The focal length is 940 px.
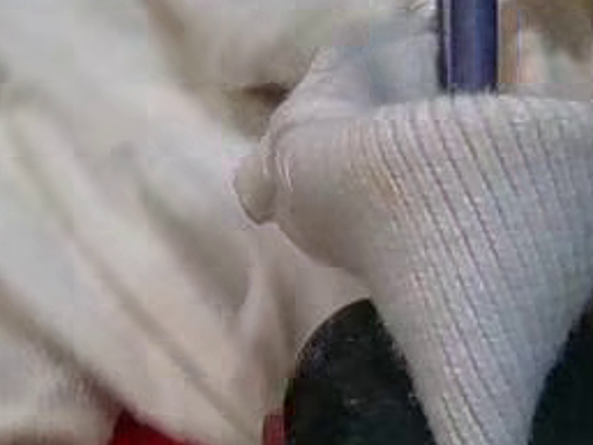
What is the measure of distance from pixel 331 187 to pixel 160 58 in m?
0.209

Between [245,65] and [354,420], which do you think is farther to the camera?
[245,65]

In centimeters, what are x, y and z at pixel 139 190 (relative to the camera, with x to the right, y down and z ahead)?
(-4.0, -0.8, 25.1)

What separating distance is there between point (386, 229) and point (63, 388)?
0.588ft

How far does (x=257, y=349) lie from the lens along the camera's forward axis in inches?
8.33

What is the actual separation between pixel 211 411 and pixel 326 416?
0.150m

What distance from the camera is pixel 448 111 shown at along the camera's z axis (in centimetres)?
6.6

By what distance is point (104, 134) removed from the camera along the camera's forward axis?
10.47 inches

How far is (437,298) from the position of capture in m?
0.065

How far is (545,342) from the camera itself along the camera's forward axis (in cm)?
6.5

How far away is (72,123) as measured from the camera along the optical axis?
27.4cm

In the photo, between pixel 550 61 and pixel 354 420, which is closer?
pixel 354 420

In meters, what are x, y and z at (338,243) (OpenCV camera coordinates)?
(0.003, 0.002, 0.074)

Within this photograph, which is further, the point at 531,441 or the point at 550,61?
the point at 550,61

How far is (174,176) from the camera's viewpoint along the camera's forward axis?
9.79 inches

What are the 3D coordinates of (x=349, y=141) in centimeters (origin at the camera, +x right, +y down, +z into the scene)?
(0.4, -0.6, 7.1)

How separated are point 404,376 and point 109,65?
229 mm

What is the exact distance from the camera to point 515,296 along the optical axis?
6.4cm

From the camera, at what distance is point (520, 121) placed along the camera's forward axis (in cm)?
6.5

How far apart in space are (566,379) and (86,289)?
189 mm
